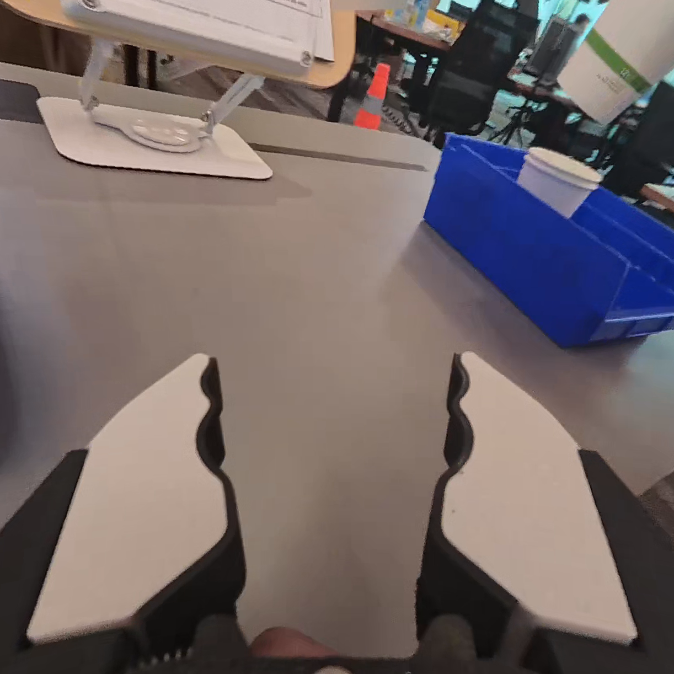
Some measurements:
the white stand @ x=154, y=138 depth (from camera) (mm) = 518
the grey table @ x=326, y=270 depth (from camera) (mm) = 431
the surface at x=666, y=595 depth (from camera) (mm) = 59
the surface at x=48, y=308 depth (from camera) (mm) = 286
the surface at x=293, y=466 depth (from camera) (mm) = 245
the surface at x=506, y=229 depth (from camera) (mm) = 495
